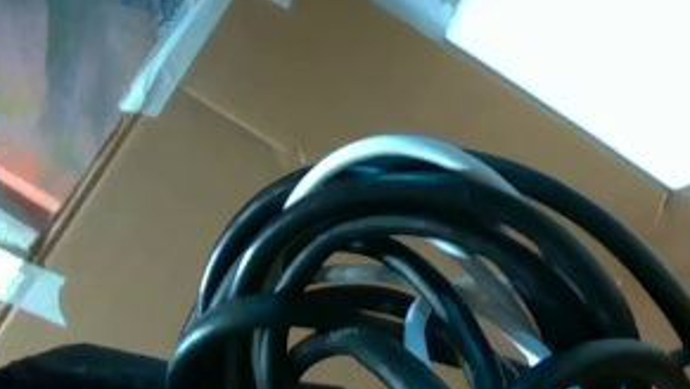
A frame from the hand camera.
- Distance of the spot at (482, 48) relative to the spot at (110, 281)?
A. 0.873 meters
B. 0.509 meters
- B.
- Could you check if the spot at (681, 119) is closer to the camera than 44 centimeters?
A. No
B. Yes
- A.
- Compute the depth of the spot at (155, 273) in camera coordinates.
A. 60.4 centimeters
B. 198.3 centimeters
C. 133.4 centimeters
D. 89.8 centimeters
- D.
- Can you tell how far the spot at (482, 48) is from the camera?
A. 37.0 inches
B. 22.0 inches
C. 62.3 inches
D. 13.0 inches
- A.
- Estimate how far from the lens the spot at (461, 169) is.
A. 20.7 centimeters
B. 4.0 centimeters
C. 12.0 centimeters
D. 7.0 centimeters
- C.
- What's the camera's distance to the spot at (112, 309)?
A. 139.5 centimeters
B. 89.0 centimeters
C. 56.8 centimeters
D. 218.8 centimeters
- B.
